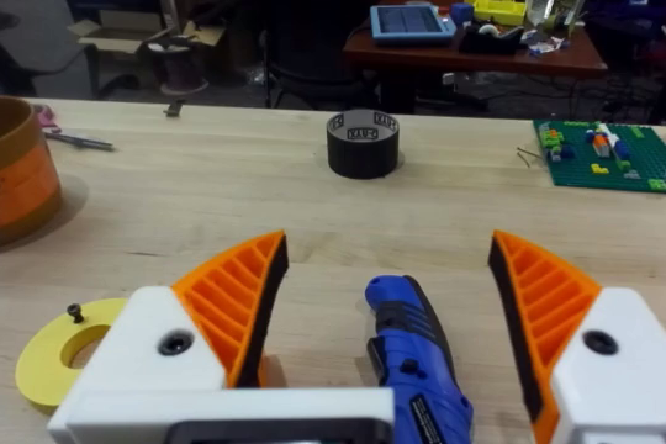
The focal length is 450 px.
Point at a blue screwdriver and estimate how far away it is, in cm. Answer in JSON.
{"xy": [406, 358], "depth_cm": 29.1}
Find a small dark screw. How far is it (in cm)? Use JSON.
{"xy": [75, 313], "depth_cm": 32.8}
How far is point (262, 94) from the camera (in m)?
2.939
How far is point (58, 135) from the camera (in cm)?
57.9
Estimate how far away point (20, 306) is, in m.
0.366
